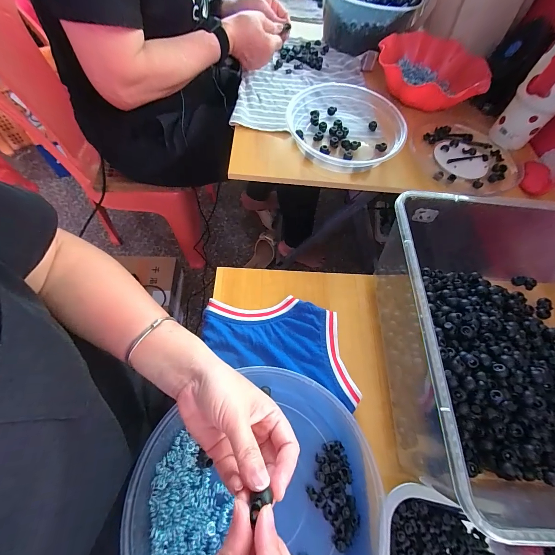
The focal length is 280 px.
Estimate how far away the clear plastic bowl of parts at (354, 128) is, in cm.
50.0
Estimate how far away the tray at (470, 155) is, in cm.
54.4
